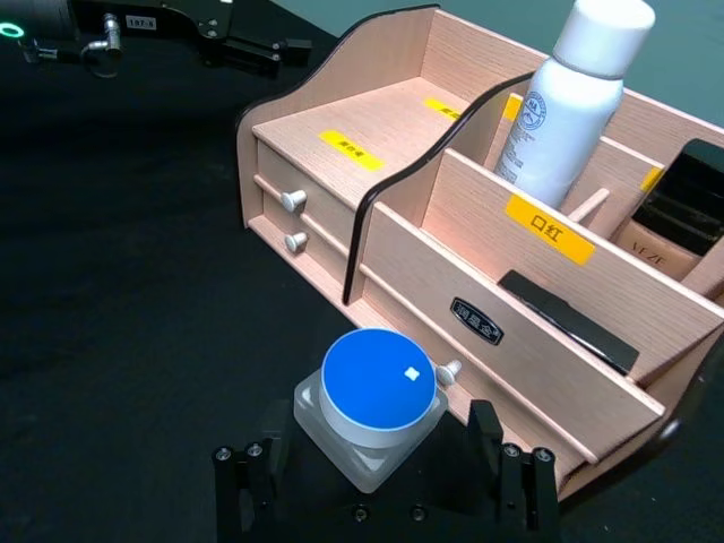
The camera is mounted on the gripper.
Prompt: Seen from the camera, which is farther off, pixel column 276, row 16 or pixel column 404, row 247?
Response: pixel column 276, row 16

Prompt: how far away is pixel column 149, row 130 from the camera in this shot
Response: 420 millimeters

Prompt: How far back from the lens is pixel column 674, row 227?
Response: 218 millimeters

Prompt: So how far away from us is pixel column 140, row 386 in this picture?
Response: 246 millimeters

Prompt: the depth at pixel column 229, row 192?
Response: 371 millimeters

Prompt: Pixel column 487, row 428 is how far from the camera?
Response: 146 millimeters

